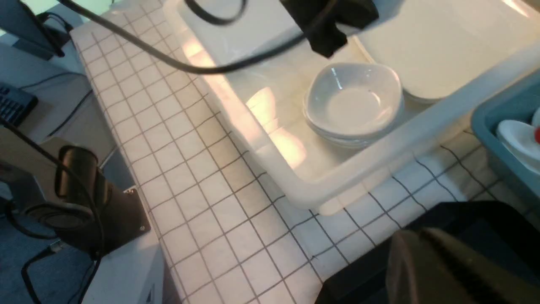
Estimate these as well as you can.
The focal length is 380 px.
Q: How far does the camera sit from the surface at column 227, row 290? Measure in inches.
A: I'd estimate 19.4 in.
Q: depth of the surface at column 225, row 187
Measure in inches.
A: Somewhere near 22.4 in.
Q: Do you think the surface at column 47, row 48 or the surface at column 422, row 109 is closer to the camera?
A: Going with the surface at column 422, row 109.
